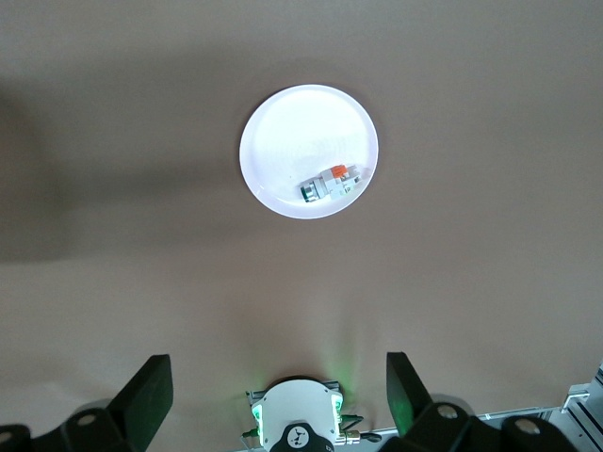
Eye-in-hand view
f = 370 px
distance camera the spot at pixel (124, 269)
Looks like 56.0 centimetres.
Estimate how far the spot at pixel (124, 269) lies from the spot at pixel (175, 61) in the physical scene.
roughly 31.9 centimetres
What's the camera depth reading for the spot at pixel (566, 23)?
Estimated at 44.6 centimetres.
